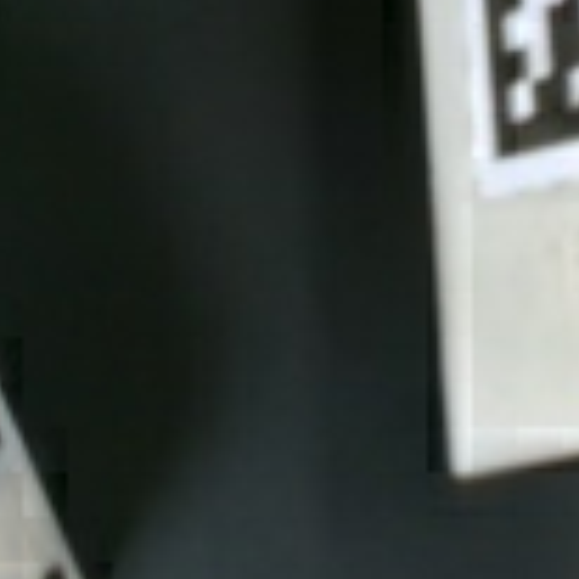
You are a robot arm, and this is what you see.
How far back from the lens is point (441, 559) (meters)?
Roughly 0.137 meters from the viewpoint.
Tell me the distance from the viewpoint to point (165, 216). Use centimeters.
That's 14.7 centimeters.
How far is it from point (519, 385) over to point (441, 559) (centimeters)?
approx 3.8 centimeters
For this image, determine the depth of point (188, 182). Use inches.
It's 5.8 inches away.
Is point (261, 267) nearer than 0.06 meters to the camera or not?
No
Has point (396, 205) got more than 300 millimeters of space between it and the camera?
No
